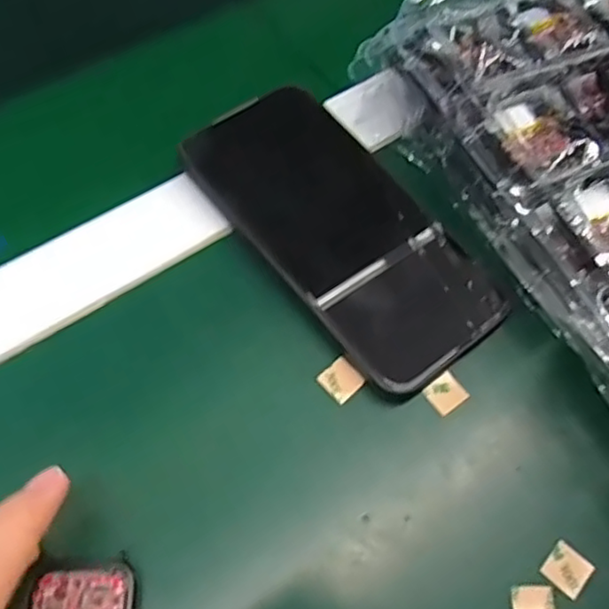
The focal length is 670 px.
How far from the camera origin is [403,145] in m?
0.342

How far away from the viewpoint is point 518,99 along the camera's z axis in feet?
0.982

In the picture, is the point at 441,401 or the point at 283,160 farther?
the point at 283,160

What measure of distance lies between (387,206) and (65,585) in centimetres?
20.7

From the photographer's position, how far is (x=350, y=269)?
0.990ft

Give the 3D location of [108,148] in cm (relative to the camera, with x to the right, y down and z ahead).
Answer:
(-49.5, -39.5, 169.9)

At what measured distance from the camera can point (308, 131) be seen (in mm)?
337

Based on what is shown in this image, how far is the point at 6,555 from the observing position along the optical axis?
0.186 meters

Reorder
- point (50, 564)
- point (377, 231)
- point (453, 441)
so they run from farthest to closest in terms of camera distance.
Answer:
1. point (377, 231)
2. point (453, 441)
3. point (50, 564)

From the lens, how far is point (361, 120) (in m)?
0.352

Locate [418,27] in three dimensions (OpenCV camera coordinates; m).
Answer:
(0.053, -0.129, 0.311)

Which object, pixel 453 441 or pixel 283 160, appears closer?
pixel 453 441

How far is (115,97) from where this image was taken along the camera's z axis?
170.5 cm

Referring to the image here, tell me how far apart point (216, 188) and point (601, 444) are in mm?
204

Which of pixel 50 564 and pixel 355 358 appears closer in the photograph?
pixel 50 564

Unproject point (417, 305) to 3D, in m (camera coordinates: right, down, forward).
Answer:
(0.049, 0.000, 0.289)

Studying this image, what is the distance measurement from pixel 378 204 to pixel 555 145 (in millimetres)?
82

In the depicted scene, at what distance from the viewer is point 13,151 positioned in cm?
167.6

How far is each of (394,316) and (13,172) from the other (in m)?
1.635

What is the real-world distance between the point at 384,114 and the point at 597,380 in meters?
0.168

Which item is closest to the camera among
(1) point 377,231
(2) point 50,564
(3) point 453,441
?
(2) point 50,564

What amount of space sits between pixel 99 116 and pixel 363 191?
1.532m

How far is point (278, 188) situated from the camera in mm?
318
